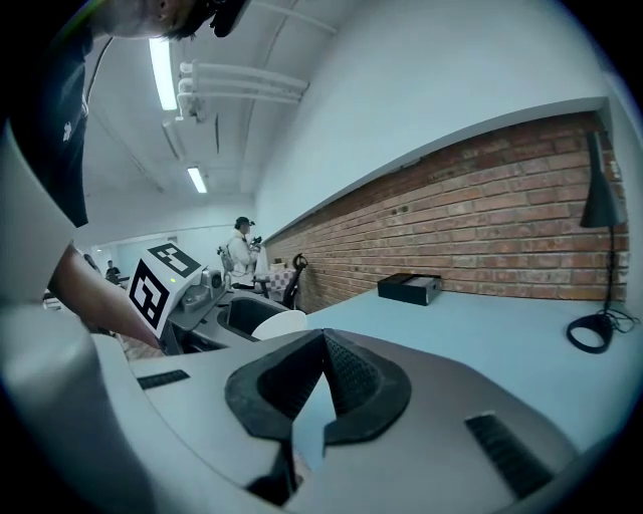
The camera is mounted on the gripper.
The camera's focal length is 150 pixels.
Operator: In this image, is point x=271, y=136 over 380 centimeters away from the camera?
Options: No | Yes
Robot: No
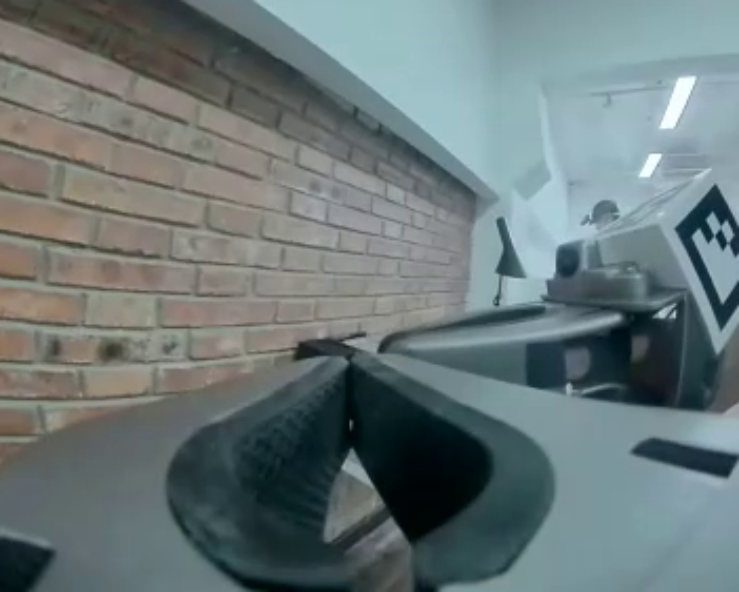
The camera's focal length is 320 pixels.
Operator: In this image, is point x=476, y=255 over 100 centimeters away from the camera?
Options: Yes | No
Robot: Yes
